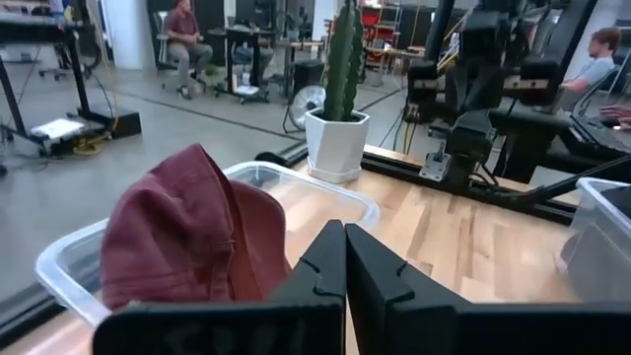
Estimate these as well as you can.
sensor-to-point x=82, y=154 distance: 283.7 cm
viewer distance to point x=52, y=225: 189.8 cm
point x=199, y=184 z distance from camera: 27.3 cm
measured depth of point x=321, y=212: 58.5 cm
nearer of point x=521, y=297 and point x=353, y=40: Point x=521, y=297
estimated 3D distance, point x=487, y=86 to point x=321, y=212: 33.1 cm
